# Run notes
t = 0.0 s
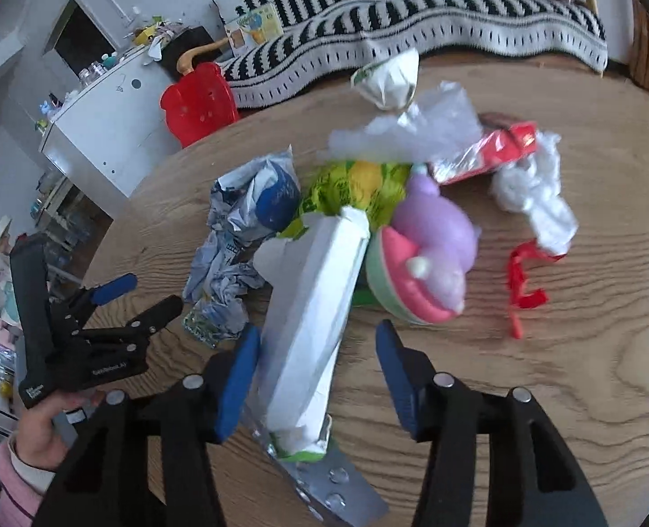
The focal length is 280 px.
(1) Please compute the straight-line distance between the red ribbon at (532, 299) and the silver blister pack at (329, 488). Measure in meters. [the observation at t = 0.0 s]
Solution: 0.147
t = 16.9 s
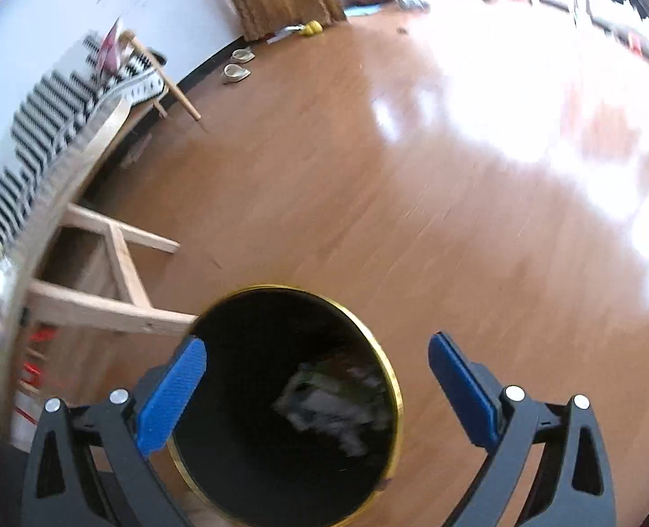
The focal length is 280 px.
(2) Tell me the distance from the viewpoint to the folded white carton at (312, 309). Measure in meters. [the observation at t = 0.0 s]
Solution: 0.106
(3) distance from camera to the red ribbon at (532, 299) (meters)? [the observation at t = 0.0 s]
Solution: 0.111
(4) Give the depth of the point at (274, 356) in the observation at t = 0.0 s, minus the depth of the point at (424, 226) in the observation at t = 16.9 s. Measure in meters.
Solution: -0.439
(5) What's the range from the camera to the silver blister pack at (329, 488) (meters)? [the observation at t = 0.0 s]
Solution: 0.113
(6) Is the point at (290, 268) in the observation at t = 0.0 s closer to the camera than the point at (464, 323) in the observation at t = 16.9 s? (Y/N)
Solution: Y.
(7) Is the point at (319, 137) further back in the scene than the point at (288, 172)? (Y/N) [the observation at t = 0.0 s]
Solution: Y.
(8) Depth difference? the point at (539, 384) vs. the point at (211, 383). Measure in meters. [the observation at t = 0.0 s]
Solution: 0.023
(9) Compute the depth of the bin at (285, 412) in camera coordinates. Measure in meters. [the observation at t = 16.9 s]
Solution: 0.401
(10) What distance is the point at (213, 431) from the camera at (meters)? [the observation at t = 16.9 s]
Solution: 0.285
